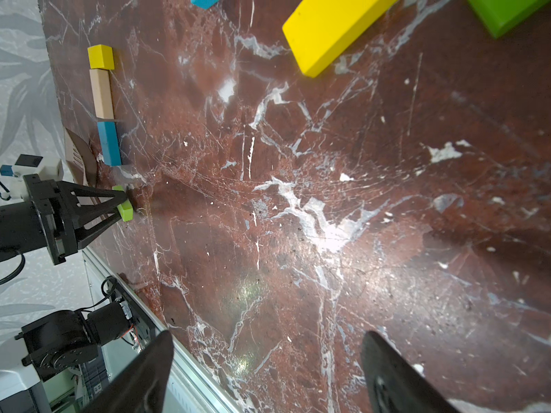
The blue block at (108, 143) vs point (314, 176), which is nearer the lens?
point (314, 176)
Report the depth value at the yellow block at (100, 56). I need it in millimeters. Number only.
291
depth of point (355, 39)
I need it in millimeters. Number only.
127
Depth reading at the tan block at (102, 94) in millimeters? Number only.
314
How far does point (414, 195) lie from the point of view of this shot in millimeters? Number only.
128
